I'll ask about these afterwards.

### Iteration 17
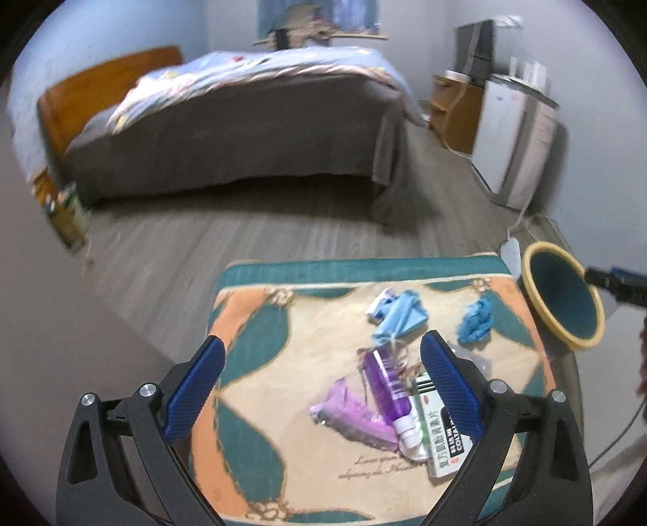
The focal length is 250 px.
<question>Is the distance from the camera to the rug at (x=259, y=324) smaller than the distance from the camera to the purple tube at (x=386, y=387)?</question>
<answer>No</answer>
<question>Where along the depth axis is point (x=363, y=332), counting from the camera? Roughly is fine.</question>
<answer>32 centimetres</answer>
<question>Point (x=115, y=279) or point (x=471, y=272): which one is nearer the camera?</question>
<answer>Point (x=471, y=272)</answer>
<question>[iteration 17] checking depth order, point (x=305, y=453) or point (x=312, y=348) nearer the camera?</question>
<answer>Point (x=305, y=453)</answer>

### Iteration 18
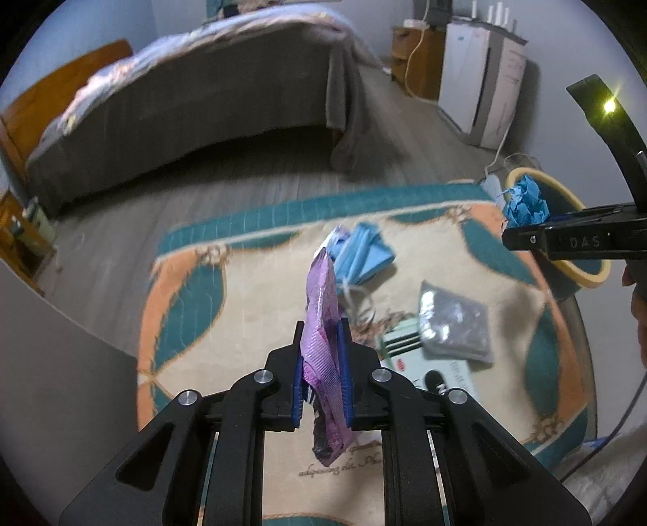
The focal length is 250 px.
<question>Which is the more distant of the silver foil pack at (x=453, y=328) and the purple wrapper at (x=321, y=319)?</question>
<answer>The silver foil pack</answer>
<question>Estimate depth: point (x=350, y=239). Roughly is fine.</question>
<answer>24 centimetres</answer>
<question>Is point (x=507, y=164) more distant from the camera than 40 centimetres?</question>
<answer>Yes</answer>
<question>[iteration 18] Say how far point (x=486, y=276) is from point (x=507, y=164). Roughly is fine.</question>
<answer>92 centimetres</answer>
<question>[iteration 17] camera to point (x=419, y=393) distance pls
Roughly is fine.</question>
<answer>23 centimetres</answer>

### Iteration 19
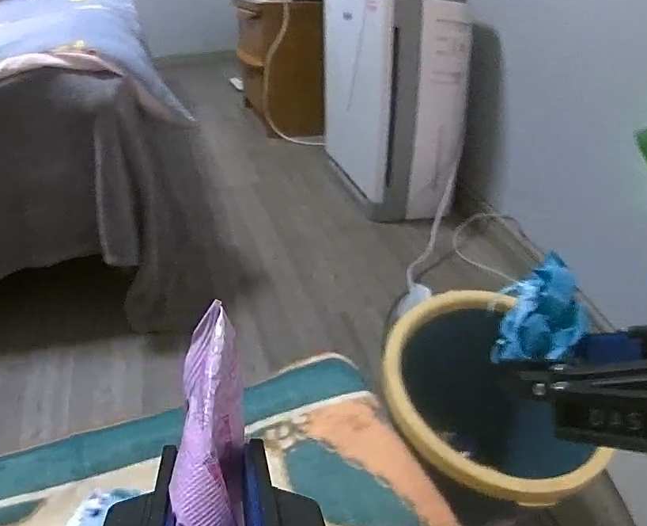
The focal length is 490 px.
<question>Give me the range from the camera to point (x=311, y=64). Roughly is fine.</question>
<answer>153 centimetres</answer>
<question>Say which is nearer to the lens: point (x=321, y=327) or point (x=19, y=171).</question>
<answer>Point (x=19, y=171)</answer>
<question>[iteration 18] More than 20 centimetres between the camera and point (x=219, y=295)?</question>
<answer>Yes</answer>
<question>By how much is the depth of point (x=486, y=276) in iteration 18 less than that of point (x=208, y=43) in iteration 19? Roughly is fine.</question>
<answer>265 centimetres</answer>
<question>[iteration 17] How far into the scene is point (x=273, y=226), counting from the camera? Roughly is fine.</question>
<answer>82 centimetres</answer>
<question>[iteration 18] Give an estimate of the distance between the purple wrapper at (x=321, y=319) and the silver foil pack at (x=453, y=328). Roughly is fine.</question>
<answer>15 centimetres</answer>
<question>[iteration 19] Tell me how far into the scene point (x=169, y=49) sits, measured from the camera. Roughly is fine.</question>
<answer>282 centimetres</answer>
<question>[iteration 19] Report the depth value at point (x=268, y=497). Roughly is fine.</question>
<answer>9 centimetres</answer>
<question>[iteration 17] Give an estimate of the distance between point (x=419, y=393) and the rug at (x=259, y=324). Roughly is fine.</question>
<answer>22 centimetres</answer>
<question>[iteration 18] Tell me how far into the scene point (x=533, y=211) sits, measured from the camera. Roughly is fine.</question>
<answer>15 centimetres</answer>
